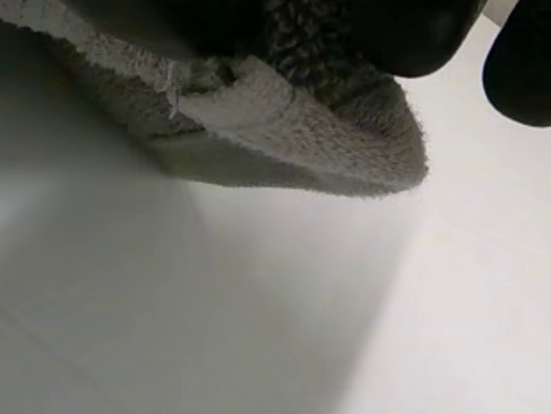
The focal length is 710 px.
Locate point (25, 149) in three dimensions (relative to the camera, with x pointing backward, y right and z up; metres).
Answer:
(-0.198, -0.069, 0.016)

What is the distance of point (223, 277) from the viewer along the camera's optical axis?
20.6 cm

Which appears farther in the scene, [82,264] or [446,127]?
[446,127]

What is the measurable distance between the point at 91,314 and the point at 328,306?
7.7 centimetres

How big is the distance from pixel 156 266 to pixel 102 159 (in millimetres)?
39

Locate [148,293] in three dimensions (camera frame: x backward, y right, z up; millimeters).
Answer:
(-188, -32, -22)

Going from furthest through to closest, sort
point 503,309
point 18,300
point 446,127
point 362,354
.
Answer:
point 446,127
point 503,309
point 362,354
point 18,300

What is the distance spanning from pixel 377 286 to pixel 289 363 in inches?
2.20

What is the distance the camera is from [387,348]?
0.22 meters

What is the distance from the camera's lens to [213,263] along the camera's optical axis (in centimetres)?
20.8

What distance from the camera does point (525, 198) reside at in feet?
1.17

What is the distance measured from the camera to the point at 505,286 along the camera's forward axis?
0.29m

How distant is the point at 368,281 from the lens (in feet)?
0.79

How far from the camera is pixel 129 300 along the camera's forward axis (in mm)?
183

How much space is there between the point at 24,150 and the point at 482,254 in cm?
18.7

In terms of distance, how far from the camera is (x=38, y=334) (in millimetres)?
164

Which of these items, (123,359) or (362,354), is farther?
(362,354)

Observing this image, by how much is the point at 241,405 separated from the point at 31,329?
54 mm

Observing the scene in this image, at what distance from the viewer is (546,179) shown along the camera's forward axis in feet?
1.28

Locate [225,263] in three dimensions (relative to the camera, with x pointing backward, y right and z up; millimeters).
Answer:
(-210, -14, -16)

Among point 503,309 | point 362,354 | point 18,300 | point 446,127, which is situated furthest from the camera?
point 446,127

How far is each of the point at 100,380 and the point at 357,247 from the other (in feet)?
0.37
